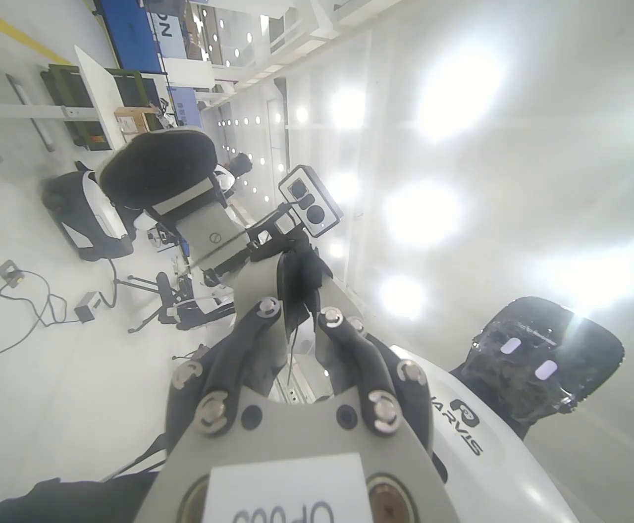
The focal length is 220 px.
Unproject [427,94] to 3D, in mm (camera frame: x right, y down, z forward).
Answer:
(1631, -2206, 2945)

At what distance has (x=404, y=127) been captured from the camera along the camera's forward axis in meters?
3.287

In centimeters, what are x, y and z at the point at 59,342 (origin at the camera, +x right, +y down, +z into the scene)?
(-153.5, 51.9, 137.8)

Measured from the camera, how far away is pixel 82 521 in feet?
1.540

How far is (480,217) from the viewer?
2832 mm

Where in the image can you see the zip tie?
(298, 278)

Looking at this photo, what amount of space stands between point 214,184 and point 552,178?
346.3 centimetres

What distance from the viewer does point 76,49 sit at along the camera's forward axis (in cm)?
115.4

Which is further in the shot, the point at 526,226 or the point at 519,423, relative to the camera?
the point at 526,226

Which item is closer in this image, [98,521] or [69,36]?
[98,521]

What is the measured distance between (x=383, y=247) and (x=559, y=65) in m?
2.774

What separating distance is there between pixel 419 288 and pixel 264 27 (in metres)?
6.468

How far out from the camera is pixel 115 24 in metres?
3.928

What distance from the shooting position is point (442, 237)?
327.3cm

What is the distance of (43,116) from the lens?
126.9cm

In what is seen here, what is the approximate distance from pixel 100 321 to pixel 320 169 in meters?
4.506

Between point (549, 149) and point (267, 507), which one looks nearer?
point (267, 507)

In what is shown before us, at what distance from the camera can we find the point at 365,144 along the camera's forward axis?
3.892 meters
